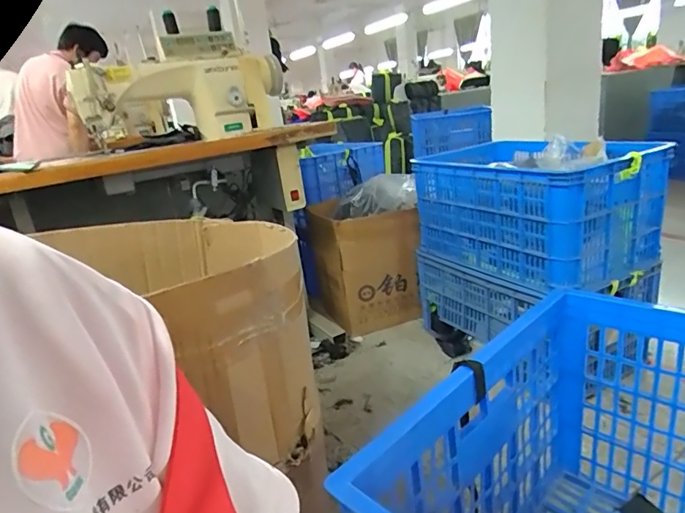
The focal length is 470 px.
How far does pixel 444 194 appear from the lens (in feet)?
4.466

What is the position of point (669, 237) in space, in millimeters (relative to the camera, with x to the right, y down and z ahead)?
(1516, -90, 2161)

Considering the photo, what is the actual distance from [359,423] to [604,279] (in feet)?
2.381

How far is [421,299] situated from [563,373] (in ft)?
2.373

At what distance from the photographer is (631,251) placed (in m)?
1.179

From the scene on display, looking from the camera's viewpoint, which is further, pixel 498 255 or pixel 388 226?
pixel 388 226

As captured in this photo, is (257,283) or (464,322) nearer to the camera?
(257,283)

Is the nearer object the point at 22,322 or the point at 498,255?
the point at 22,322

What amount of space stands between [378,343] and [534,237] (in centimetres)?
67.5

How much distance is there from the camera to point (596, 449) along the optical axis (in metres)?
1.007

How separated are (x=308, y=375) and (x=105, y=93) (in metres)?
0.976

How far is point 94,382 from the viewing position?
191 millimetres

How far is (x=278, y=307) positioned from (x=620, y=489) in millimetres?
814

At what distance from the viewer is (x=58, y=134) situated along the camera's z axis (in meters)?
2.218

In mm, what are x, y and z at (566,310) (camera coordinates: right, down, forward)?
(415, 101, 863)

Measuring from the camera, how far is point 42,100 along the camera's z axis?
216.5 cm

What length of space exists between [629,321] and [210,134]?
111.0 cm

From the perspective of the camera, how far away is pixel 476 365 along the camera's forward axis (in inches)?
27.06

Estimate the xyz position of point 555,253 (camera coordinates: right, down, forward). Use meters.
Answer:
(0.493, -0.006, 1.078)

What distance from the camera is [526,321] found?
2.615 feet

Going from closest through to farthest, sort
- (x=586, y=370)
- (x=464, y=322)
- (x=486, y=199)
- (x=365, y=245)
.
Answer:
(x=586, y=370)
(x=486, y=199)
(x=464, y=322)
(x=365, y=245)

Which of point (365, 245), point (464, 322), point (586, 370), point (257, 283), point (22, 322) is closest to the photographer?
point (22, 322)

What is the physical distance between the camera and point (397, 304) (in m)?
1.669
